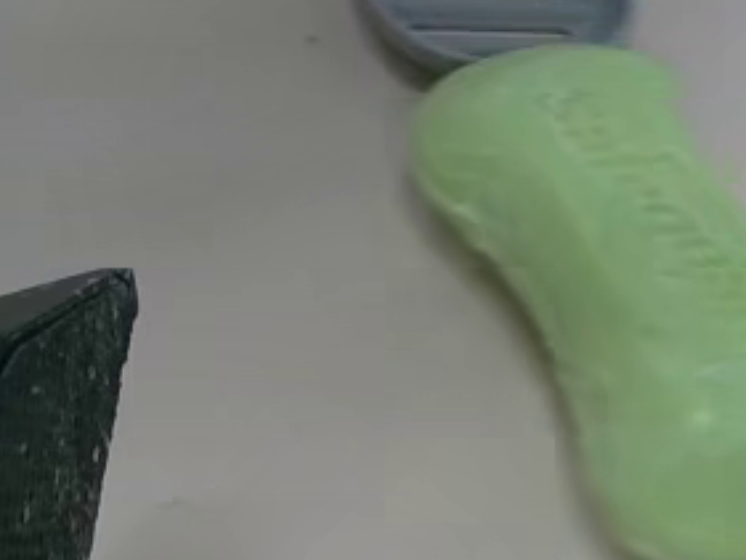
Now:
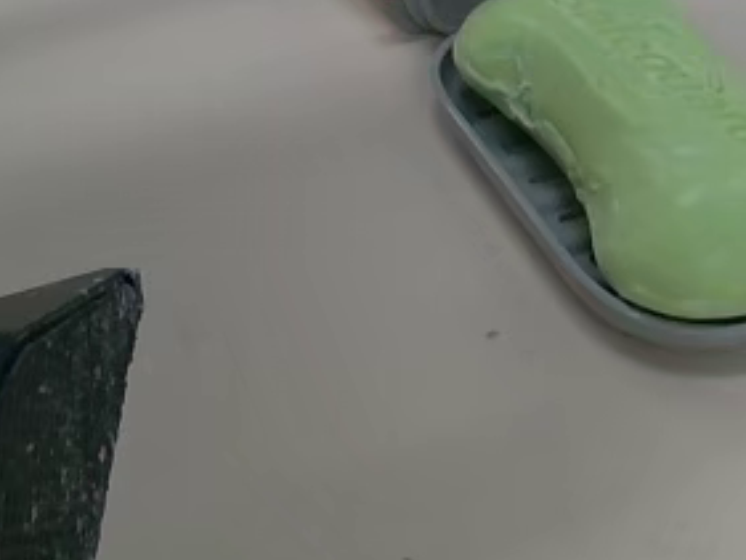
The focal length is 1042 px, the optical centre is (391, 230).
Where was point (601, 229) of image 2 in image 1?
moved
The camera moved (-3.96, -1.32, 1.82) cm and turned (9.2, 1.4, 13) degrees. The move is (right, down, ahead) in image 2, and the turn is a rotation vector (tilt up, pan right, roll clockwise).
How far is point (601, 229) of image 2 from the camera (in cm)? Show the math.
Same point in image 1: it moved, so can't triangulate
Estimated depth ≈ 17.8 cm
